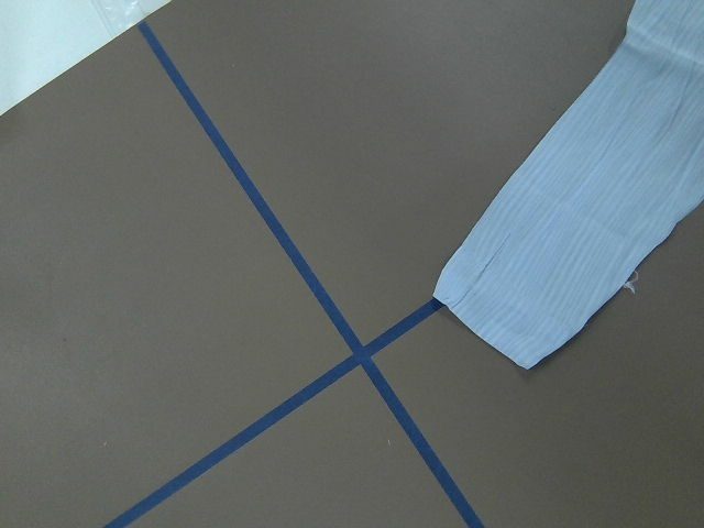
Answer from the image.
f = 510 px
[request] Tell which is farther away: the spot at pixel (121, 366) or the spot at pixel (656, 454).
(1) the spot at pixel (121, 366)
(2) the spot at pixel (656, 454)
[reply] 1
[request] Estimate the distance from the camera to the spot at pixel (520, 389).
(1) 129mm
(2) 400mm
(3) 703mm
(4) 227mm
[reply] 2
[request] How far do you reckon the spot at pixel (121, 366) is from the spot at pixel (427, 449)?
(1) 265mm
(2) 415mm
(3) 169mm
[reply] 1
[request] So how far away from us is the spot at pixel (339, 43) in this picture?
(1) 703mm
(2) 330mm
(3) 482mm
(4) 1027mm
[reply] 3
